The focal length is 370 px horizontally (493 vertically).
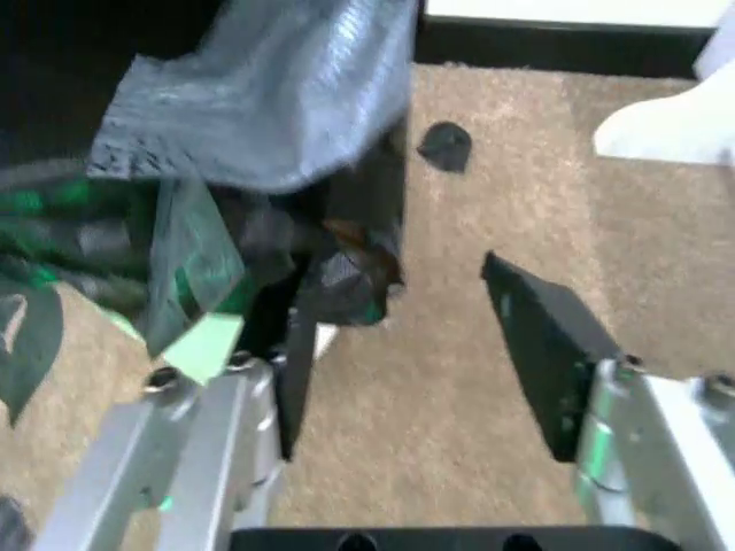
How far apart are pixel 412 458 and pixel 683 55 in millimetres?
505

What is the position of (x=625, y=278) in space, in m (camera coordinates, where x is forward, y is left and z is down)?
(0.391, -0.276, 0.002)

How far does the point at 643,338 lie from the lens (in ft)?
1.202

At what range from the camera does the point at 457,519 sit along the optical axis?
0.313 meters

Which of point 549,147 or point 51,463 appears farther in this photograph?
point 549,147

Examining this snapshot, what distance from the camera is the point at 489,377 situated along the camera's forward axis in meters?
0.358

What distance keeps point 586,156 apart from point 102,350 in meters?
0.550

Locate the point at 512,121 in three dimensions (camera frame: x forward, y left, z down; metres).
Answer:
(0.477, -0.191, -0.149)

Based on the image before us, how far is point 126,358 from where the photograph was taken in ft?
1.141

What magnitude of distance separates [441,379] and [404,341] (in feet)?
0.147

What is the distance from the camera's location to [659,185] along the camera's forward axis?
433mm

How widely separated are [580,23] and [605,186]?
0.159 meters

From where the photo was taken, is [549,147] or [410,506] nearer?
[410,506]

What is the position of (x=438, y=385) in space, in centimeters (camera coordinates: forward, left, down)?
(35.7, -7.1, 7.8)

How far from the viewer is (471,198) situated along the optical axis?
436 millimetres

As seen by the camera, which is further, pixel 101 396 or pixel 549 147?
pixel 549 147

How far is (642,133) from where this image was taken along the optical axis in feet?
1.415

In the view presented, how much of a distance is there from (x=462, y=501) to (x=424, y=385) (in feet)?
0.267

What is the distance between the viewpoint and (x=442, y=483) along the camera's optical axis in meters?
0.325

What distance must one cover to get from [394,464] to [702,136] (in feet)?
1.454

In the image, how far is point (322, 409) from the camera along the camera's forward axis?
13.80 inches
